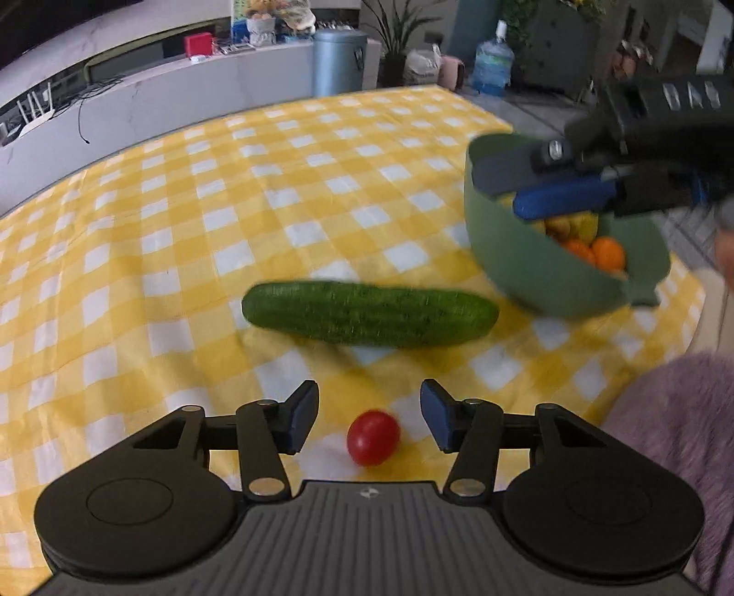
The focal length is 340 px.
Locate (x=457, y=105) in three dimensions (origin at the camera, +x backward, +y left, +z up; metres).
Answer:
(-0.517, -0.152, 0.346)

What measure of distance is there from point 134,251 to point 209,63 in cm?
140.1

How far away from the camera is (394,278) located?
24.6cm

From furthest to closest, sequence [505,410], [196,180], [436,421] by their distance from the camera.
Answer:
[196,180] → [505,410] → [436,421]

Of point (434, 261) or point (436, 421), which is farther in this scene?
point (434, 261)

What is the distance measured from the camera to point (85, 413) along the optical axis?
0.152 m

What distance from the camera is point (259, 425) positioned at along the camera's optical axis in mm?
84

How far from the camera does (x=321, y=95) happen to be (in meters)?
1.365

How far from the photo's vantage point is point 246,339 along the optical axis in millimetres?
204

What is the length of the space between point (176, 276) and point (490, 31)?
2.802 m

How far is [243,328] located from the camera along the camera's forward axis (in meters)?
0.208

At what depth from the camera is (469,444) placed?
7.4cm

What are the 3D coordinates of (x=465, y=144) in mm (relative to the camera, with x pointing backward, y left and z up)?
(-410, -125, 210)

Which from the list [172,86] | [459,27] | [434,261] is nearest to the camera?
[434,261]

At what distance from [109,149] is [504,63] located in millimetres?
2383

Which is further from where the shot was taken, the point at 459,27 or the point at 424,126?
the point at 459,27

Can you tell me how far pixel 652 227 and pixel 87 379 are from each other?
1.487 feet

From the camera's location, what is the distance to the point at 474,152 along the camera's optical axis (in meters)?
0.244

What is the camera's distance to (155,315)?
0.202 m

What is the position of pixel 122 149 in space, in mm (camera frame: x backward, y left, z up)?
(-1124, 1114, 692)

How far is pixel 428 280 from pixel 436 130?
0.953 feet

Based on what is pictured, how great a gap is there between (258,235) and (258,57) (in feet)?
4.797

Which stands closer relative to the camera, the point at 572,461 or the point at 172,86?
the point at 572,461
